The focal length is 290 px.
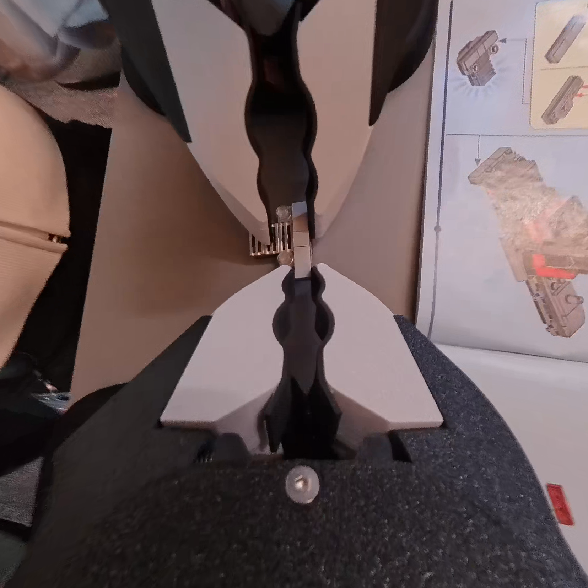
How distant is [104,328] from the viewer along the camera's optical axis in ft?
0.585

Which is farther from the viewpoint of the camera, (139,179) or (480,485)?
(139,179)

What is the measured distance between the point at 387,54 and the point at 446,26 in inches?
3.66

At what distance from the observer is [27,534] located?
282 mm

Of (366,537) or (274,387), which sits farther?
(274,387)

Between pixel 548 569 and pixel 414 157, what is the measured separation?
0.507 ft

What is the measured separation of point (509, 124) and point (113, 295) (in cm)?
23.6

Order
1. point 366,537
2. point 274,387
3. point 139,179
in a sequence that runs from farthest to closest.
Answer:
point 139,179 > point 274,387 > point 366,537

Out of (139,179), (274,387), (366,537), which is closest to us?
(366,537)

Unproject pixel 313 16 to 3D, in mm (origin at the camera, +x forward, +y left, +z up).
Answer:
(88, -6, 88)

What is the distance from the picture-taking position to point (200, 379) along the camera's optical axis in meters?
0.075

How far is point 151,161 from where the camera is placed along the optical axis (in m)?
0.182

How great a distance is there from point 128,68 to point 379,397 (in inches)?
8.97

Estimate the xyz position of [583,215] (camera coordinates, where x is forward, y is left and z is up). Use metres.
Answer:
(0.124, -0.133, 0.036)

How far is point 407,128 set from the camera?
14.7 centimetres

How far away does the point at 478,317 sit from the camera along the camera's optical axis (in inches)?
5.13

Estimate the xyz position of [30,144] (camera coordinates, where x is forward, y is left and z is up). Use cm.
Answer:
(22.5, 20.0, 11.4)

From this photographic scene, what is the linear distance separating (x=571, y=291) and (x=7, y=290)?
340mm

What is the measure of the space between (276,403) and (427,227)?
114 millimetres

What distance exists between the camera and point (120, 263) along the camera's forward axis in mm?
180

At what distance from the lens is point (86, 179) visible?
0.256 m

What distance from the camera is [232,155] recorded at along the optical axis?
111mm
